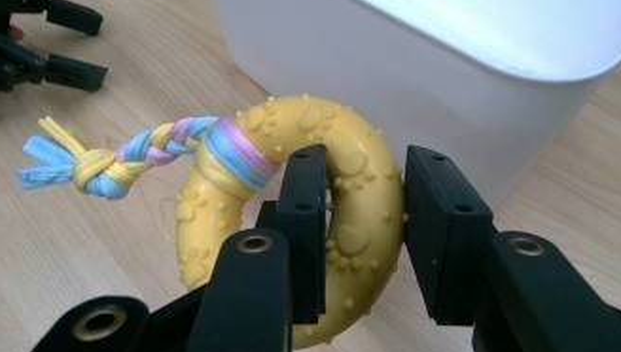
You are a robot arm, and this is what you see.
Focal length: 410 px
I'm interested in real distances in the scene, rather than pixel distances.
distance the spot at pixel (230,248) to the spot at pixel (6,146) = 338 millimeters
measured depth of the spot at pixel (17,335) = 252 millimeters
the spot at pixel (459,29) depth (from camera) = 342 millimeters
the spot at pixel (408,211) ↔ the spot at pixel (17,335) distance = 263 millimeters
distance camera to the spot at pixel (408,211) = 98 millimeters
